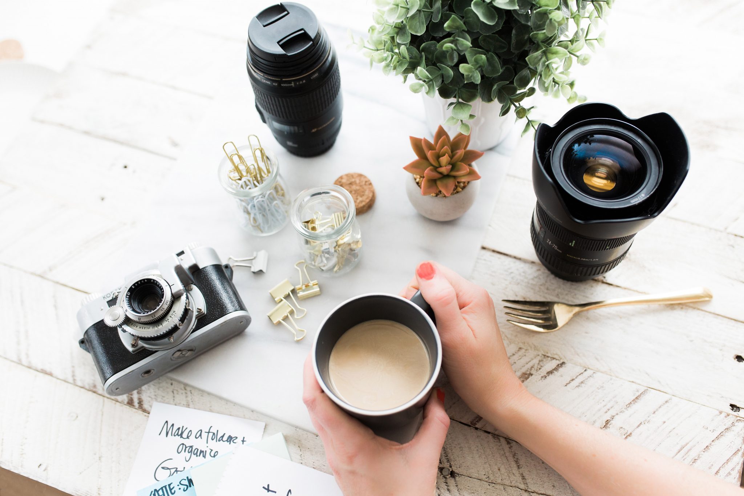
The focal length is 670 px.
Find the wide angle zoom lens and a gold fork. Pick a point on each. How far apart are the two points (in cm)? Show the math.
Wide angle zoom lens: at (606, 164), depth ≈ 50.4 cm
Gold fork: at (567, 311), depth ≈ 57.8 cm
Gap in the image plane ≈ 11.9 cm
Depth gap = 57.8 - 50.4 = 7.4 cm
Total distance = √(gap in the image plane² + depth gap²) = √(11.9² + 7.4²) = 14.0 cm
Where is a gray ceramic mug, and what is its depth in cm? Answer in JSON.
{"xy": [390, 311], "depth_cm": 48.1}
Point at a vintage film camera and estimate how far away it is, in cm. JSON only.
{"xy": [161, 319], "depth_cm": 51.5}
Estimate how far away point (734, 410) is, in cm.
54.9
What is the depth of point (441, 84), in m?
0.531
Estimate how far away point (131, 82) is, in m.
0.704
